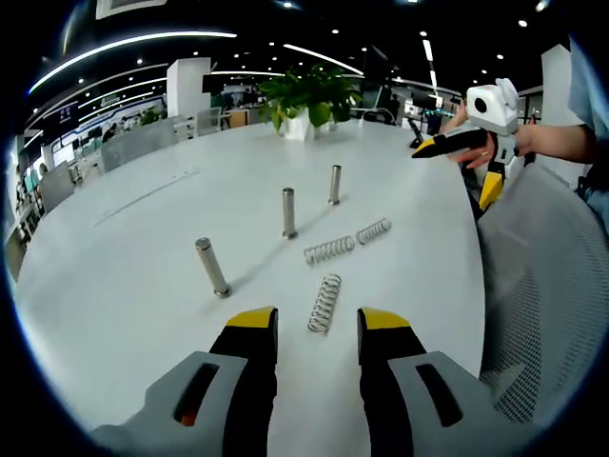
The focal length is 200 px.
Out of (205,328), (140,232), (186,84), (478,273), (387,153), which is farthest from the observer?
(186,84)

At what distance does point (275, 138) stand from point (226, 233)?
23.67 inches

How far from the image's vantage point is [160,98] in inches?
134.68

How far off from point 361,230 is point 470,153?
0.789 ft

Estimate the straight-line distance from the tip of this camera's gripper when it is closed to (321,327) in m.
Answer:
0.03

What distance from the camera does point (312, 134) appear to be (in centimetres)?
68.8

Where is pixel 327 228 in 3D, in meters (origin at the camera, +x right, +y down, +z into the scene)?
(0.018, 0.008, 0.246)

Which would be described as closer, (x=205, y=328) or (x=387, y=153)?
(x=205, y=328)

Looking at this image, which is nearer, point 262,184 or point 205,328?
point 205,328

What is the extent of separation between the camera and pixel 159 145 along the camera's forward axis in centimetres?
75.5

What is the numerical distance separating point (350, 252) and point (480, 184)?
3.118ft

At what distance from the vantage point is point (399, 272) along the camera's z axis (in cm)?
18.6

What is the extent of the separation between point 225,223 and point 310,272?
137mm

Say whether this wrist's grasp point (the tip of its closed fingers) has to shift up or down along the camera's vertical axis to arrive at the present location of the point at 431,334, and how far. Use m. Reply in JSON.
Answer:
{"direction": "down", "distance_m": 0.033}

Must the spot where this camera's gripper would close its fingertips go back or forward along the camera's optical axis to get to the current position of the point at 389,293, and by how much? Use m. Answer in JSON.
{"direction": "forward", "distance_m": 0.049}

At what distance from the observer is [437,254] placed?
0.21 metres

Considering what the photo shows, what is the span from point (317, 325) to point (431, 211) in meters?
0.26

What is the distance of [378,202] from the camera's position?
0.31 meters

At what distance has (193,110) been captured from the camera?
3641 millimetres

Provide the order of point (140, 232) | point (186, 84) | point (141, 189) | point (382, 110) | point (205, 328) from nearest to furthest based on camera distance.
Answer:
point (205, 328)
point (140, 232)
point (141, 189)
point (382, 110)
point (186, 84)

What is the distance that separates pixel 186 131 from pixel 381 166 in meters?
2.96

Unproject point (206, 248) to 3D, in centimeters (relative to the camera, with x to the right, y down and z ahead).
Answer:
(-7.4, 1.8, 12.7)

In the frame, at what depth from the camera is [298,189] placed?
1.101ft

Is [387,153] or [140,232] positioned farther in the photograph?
[387,153]

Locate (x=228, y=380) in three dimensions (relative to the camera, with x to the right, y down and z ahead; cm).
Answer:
(-2.8, 5.3, 4.8)

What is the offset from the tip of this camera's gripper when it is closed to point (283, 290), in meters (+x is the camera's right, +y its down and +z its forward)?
(-0.030, 0.001, 0.052)

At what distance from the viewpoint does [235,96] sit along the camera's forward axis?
4.63m
